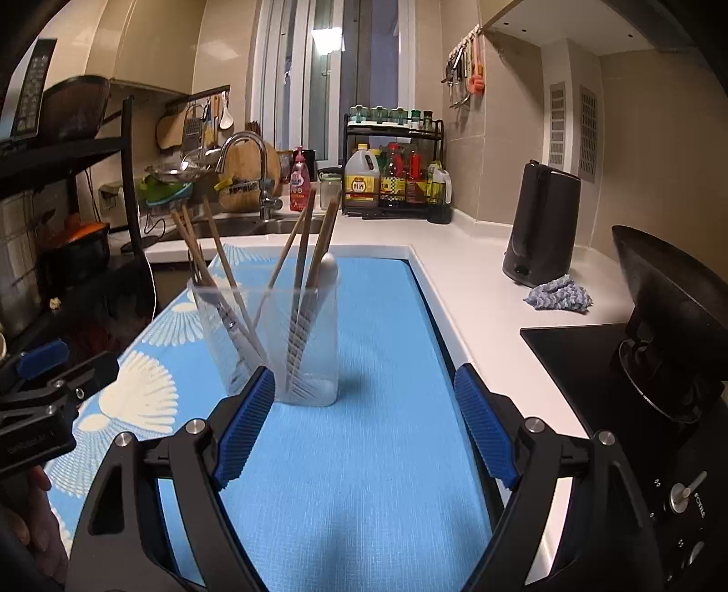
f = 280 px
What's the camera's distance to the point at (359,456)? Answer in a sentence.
The point at (359,456) sits about 244 millimeters away.
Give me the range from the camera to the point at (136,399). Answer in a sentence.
That's 260 millimeters.
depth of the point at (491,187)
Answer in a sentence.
It's about 722 millimeters away.
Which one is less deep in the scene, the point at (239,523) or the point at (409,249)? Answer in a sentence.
It looks like the point at (239,523) is nearer.
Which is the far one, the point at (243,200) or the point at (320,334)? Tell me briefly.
the point at (243,200)
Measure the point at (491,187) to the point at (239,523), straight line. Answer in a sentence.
I get 908 millimeters.
